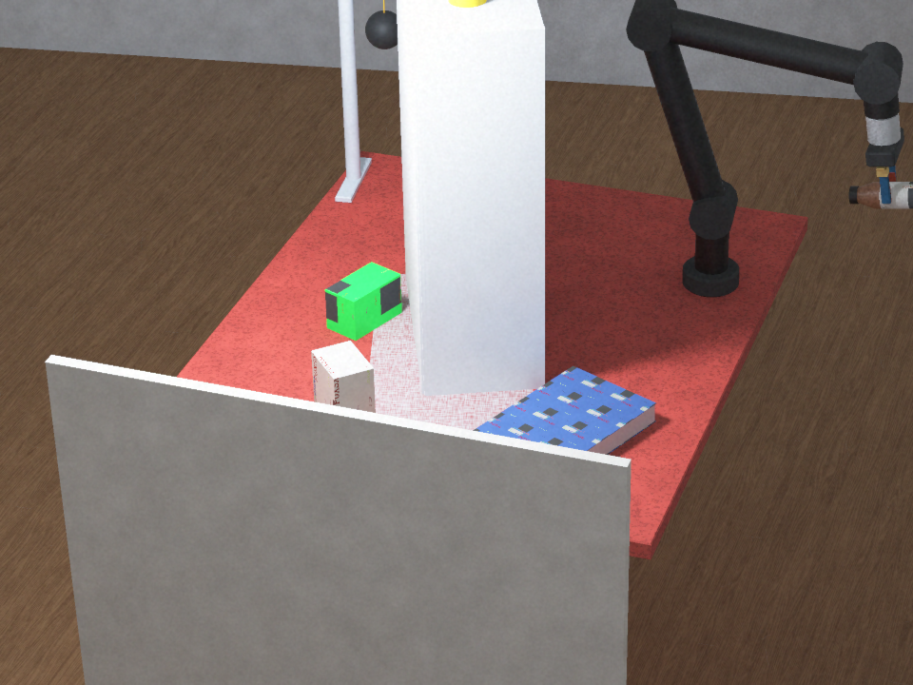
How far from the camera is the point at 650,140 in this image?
661.9cm

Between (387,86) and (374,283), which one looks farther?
(387,86)

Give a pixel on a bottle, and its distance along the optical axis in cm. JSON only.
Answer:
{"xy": [874, 197], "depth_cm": 417.6}

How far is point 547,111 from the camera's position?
677.2cm

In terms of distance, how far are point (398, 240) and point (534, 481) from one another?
108.9 centimetres

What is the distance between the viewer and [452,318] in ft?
13.10

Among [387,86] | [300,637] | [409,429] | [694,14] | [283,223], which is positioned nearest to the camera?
[409,429]

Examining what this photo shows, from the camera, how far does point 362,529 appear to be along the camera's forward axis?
3.65m

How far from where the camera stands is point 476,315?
157.24 inches

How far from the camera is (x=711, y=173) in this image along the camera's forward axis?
421.6cm

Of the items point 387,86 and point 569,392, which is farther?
point 387,86

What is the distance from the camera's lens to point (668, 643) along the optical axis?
15.878 ft

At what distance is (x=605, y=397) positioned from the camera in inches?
157.02

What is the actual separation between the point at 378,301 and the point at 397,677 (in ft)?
2.38

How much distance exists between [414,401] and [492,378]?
0.13 m

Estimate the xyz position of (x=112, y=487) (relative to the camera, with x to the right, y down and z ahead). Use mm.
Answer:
(-513, 216, 3772)

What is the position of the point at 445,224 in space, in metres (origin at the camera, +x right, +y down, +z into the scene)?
(-0.017, -0.183, 3.903)

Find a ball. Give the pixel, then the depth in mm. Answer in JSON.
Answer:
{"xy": [382, 29], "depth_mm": 4476}

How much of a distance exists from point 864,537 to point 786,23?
2027 millimetres
